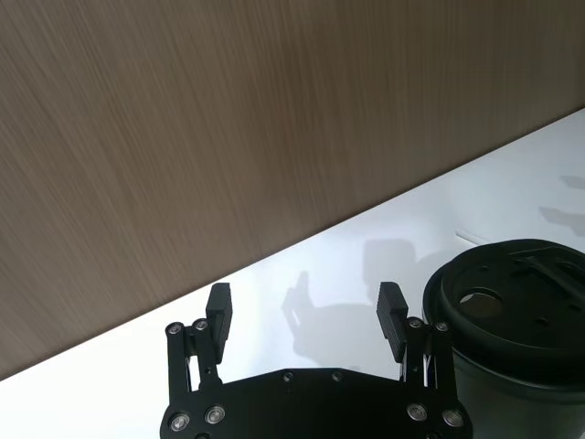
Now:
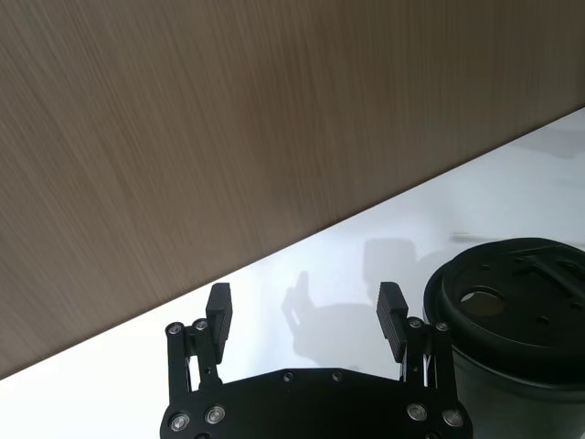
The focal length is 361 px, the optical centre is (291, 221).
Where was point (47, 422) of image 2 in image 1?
[48, 422]
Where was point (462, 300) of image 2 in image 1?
[462, 301]
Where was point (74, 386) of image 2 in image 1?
[74, 386]
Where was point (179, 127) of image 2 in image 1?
[180, 128]
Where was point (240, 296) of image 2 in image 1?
[241, 297]
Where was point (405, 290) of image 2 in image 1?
[405, 290]
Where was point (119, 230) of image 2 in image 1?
[119, 230]
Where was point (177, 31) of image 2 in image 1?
[178, 32]
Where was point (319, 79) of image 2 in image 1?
[319, 80]
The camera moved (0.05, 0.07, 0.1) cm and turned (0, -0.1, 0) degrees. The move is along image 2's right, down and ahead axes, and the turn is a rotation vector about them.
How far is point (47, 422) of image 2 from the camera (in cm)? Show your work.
Same point in image 1: (48, 422)
Lens distortion: small
Without the rotation = (48, 422) rotated by (0, 0.1, 0) degrees = (49, 422)
Shift in x = 49 - 47 = 2 px, too small to triangulate
Depth ≈ 28.5 cm
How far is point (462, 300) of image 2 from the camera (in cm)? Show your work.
Same point in image 1: (462, 301)
Lens distortion: small
Without the rotation = (462, 301) rotated by (0, 0.1, 0) degrees = (463, 301)
Shift in x = 463 - 462 = 1 px, too small to triangulate
Depth ≈ 16.9 cm
